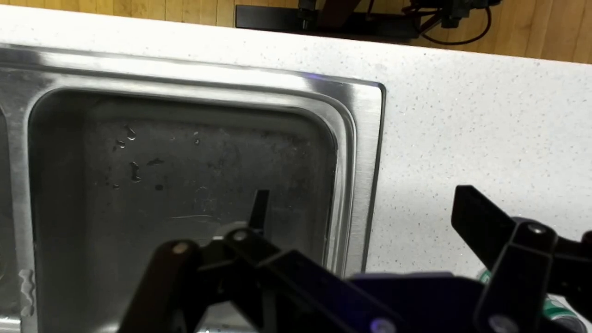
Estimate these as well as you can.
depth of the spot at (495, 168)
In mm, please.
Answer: 407 millimeters
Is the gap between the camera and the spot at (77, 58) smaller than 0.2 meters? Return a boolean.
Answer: False
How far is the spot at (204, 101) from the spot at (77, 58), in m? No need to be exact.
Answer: 0.14 meters
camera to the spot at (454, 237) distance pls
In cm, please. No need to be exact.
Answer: 42 centimeters
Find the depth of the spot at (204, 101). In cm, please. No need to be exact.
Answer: 39 centimeters
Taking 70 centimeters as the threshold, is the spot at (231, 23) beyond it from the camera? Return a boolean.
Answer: True
